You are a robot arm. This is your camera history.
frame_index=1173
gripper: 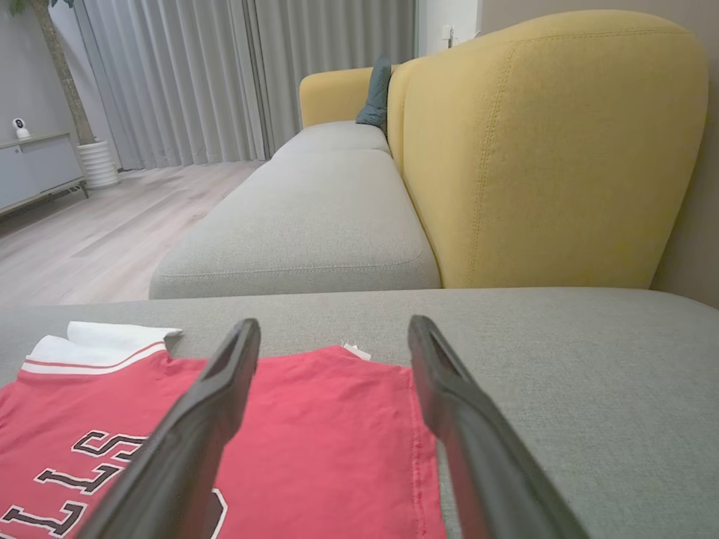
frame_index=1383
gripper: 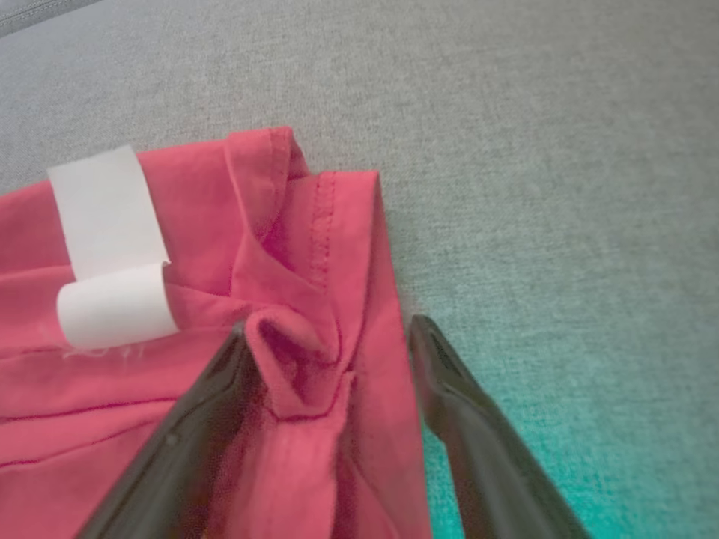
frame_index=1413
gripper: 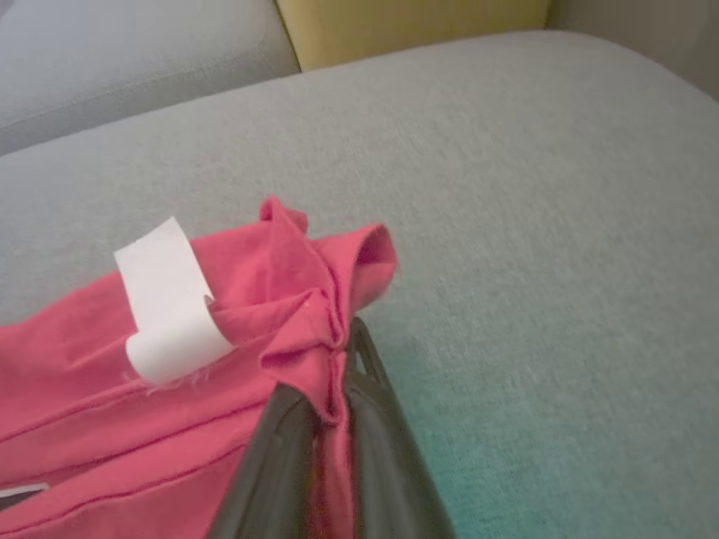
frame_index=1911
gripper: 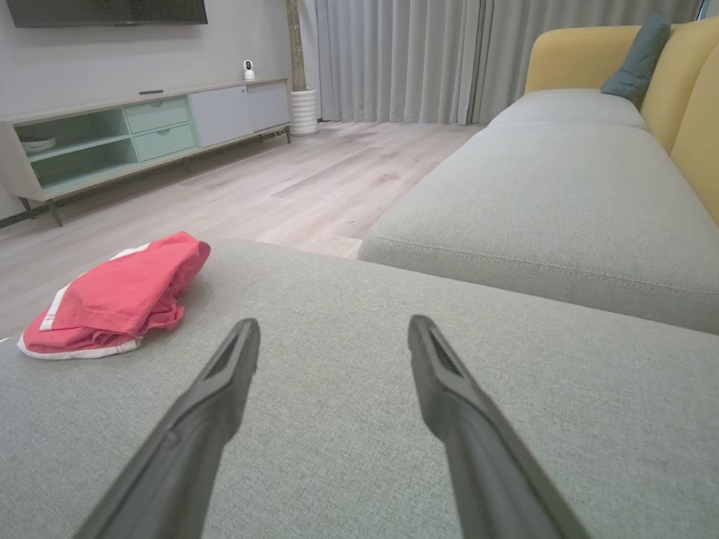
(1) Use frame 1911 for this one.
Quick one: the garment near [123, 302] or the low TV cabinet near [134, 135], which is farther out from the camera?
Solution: the low TV cabinet
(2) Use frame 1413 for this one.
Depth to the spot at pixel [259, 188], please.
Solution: 0.233 m
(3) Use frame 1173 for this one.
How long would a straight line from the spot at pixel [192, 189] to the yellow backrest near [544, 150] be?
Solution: 2.828 m
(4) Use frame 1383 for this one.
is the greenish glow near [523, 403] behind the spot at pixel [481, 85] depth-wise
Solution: no
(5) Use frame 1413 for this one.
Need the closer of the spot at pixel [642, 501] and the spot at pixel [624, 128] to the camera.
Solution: the spot at pixel [642, 501]
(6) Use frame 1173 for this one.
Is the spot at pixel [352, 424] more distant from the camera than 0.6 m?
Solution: no
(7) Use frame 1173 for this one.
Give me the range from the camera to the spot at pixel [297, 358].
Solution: 0.337 m
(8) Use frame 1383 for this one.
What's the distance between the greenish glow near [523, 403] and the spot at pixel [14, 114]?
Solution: 0.263 m
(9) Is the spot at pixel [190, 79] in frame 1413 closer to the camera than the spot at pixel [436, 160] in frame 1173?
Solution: yes
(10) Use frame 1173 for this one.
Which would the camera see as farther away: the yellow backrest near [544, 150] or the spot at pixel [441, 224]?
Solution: the spot at pixel [441, 224]
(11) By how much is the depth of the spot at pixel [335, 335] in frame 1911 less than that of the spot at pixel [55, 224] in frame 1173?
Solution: 1.896 m
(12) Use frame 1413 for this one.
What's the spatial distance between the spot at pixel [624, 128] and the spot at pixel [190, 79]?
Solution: 0.474 m
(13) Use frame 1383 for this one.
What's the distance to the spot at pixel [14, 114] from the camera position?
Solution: 0.178 m
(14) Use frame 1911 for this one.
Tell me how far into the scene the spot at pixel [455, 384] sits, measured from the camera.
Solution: 0.082 m
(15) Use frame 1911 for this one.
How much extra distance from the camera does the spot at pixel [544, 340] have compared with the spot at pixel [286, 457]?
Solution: 0.099 m
